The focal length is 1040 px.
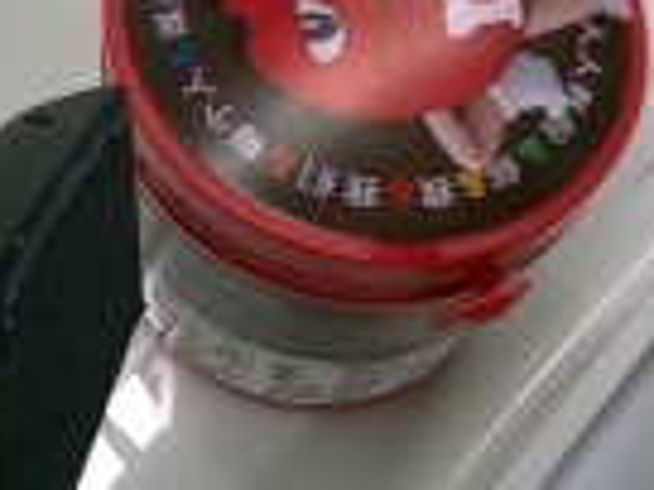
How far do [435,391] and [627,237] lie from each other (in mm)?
49

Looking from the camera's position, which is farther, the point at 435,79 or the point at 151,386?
the point at 151,386

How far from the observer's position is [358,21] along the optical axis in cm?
11.9

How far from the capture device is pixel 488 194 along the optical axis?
11.5cm

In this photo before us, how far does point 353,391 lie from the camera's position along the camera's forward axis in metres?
0.164

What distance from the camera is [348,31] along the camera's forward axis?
0.119 m

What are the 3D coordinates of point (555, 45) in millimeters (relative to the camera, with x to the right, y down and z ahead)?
(27, -24, 121)

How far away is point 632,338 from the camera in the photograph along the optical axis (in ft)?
0.619

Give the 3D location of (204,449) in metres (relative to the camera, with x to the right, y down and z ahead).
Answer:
(-0.020, 0.033, 0.176)

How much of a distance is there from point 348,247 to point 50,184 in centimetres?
3.9

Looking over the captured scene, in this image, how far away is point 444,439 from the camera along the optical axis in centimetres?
18.1

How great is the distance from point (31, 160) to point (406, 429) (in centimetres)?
11.0

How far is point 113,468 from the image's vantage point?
0.173m

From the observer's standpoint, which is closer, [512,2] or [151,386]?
[512,2]

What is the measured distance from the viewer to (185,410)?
178 mm

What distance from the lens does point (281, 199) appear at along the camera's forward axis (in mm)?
113

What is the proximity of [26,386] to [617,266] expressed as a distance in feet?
0.468

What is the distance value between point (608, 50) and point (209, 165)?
51mm

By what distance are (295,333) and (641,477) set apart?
79 millimetres

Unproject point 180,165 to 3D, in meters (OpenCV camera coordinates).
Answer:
(-0.014, -0.008, 0.103)
